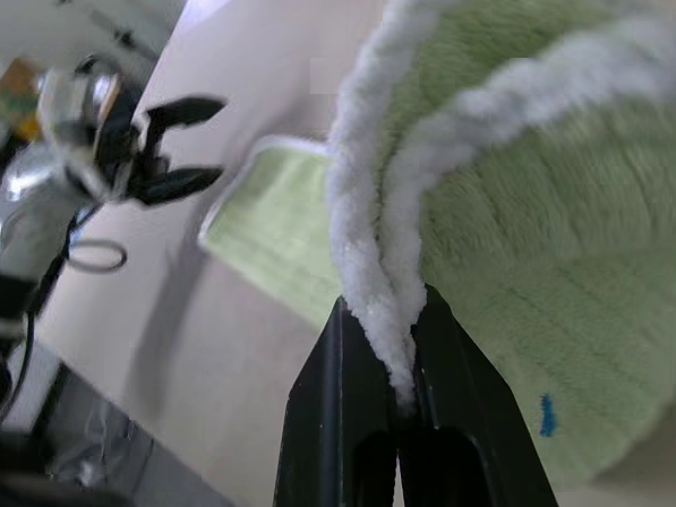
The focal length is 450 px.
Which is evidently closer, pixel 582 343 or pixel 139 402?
pixel 582 343

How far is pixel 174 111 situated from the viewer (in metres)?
0.399

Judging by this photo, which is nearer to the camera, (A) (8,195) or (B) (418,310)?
(B) (418,310)

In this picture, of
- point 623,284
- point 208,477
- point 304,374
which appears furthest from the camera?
point 208,477

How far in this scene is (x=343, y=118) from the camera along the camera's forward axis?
0.076 meters

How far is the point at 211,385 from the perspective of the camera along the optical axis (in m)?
0.332

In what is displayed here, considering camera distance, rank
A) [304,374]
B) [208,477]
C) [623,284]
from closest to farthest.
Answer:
[304,374] → [623,284] → [208,477]

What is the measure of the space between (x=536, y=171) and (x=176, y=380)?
347 mm

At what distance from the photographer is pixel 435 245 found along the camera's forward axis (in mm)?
94

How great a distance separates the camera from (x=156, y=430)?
1.183ft

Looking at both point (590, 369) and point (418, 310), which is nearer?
point (418, 310)

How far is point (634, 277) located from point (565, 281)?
0.057 feet

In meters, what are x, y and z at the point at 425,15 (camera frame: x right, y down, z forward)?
(0.015, -0.042, 0.078)

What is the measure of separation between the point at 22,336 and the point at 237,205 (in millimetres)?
222

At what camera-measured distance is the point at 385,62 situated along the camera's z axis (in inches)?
3.01

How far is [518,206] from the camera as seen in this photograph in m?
0.095

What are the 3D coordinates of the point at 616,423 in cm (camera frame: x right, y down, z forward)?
(7.4, 4.6, 11.8)

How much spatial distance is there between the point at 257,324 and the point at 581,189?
10.19 inches

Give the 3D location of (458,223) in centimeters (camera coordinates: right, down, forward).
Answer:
(2.5, -0.6, 9.4)

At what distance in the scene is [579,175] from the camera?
9.1 cm

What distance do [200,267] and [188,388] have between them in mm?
106

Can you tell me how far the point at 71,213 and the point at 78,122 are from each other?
9.2 cm

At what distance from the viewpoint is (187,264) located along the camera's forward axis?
0.419 metres
